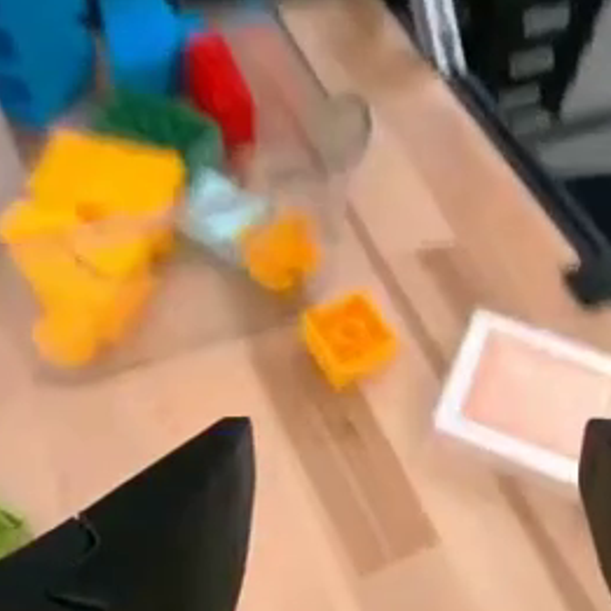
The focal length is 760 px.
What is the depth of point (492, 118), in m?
0.462
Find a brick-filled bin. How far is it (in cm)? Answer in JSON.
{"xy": [333, 127], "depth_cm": 43.9}
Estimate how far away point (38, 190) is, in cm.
35.3
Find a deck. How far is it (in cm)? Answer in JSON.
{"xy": [546, 389], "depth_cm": 33.6}
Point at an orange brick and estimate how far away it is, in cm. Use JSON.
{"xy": [352, 333], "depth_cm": 34.3}
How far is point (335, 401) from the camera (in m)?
0.345
